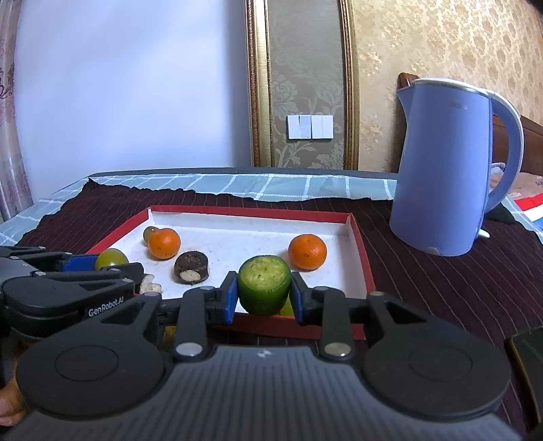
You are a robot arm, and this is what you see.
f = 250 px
Please report the distance between the lens and the point at (88, 308).
[A] 0.096 m
[B] 0.180 m
[C] 0.340 m
[D] 0.051 m
[A]
What's the distance to the point at (198, 315) from the camera position?
[A] 0.035 m
[B] 0.162 m
[C] 0.076 m
[D] 0.017 m
[C]
The point at (375, 186) from the point at (88, 308), distance?
[A] 0.552 m
[B] 0.175 m
[C] 0.311 m
[D] 0.099 m
[A]
depth from camera for the point at (114, 60)
[A] 0.792 m
[B] 0.560 m
[A]
distance camera the point at (380, 31)
[A] 1.155 m
[B] 1.735 m
[C] 0.513 m
[D] 0.770 m
[D]
